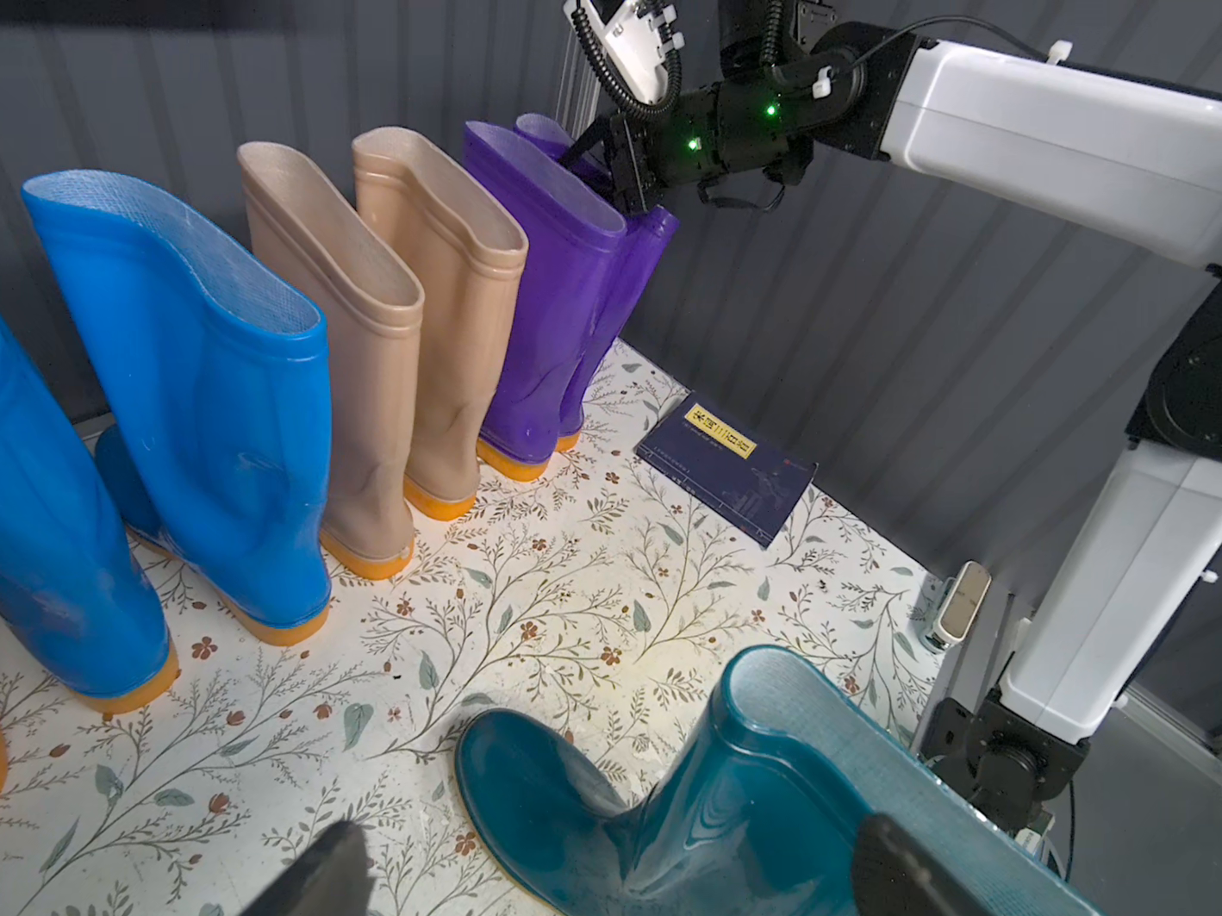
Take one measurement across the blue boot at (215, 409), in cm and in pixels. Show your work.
Real size ≈ 28.3 cm
Edge pixels: (152, 186), (282, 645)
Size in the image = √((282 − 152)² + (645 − 186)²) = 477 px
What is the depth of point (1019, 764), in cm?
40.6
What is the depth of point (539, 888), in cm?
36.3
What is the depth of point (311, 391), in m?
0.287
